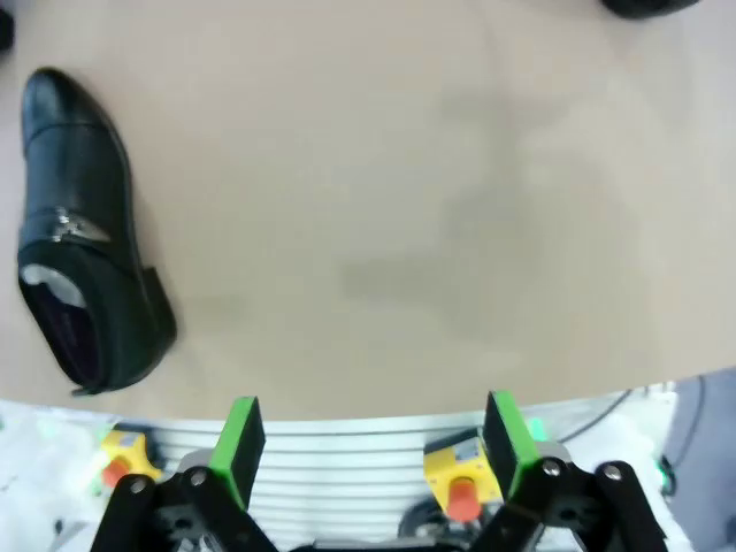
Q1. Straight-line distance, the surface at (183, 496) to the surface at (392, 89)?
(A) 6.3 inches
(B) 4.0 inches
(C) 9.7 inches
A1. C

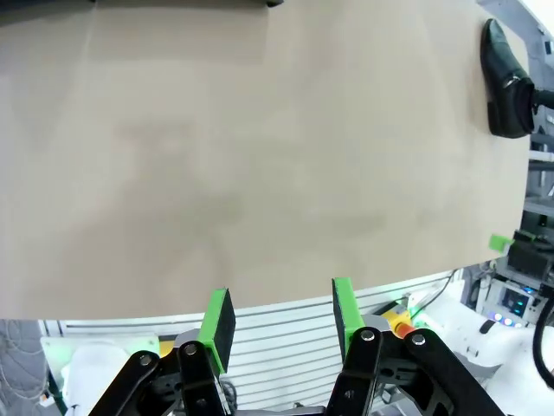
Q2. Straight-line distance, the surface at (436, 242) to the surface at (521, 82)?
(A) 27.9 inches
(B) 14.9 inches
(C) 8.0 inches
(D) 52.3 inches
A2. B

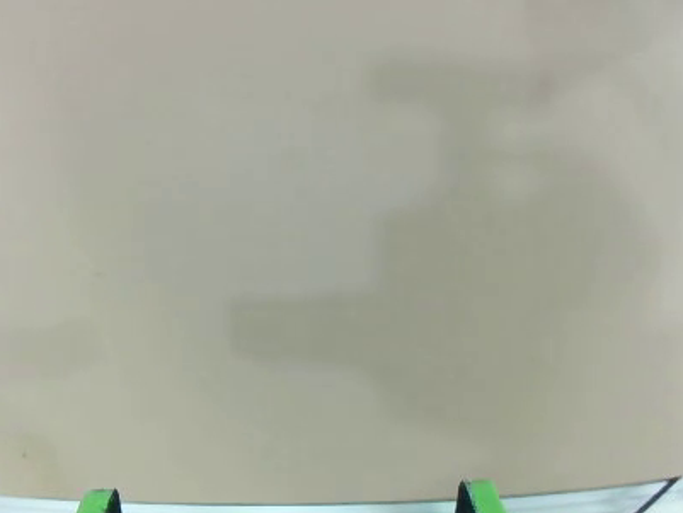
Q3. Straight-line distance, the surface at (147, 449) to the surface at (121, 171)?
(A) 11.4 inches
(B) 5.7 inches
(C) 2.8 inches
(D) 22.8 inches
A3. B

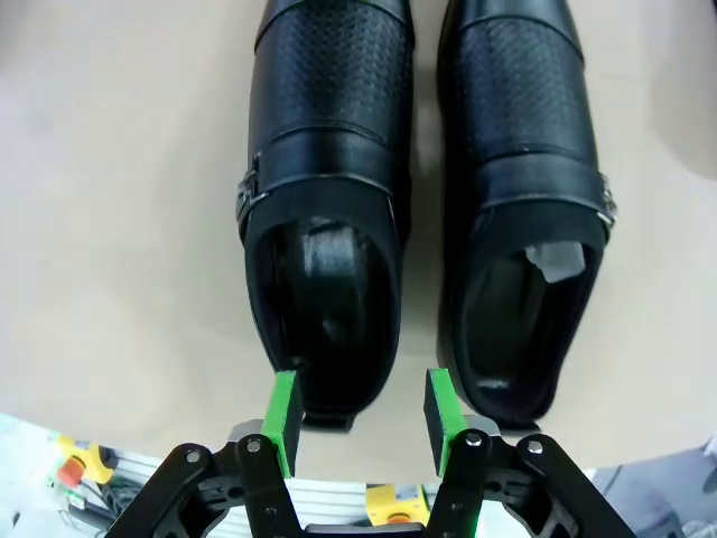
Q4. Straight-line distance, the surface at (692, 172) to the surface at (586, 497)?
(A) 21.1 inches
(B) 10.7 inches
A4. B

